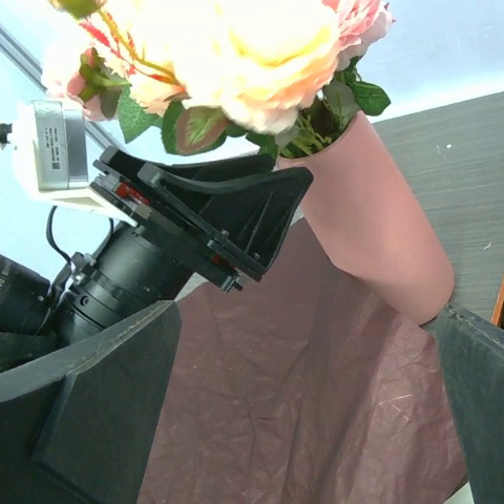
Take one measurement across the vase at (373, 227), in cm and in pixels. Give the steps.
Actual span ≈ 10.6 cm
Edges: (328, 255), (418, 201)
Apparent span = √((418 - 328)² + (255 - 201)²) = 105 px
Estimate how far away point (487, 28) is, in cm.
67.2
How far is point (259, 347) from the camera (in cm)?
64.0
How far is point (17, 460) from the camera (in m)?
0.07
